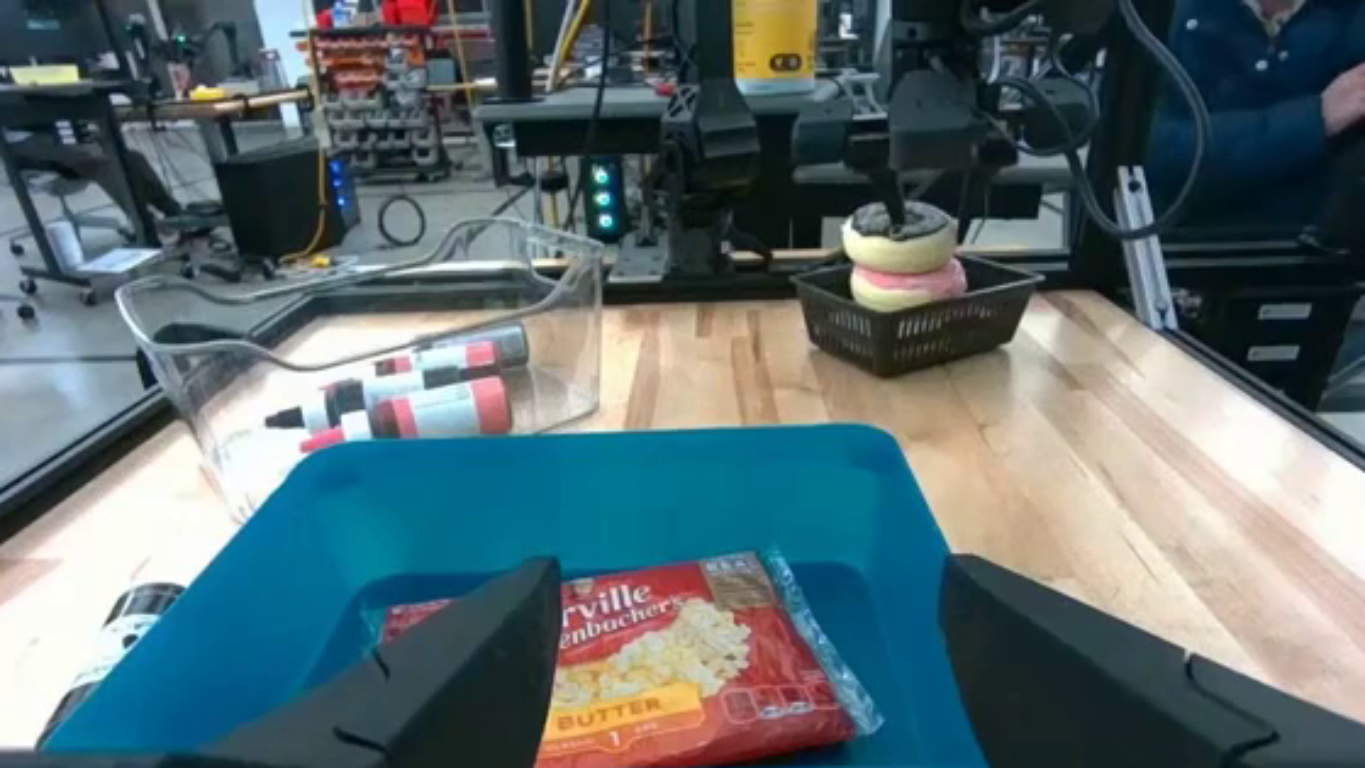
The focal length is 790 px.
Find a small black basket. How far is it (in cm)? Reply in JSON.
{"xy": [898, 342], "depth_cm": 54.6}
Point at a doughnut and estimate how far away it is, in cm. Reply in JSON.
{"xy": [912, 252], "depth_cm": 54.3}
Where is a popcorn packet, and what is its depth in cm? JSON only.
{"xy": [703, 679], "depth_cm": 27.9}
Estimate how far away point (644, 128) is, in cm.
98.8
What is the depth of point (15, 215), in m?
3.873
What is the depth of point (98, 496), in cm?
45.7
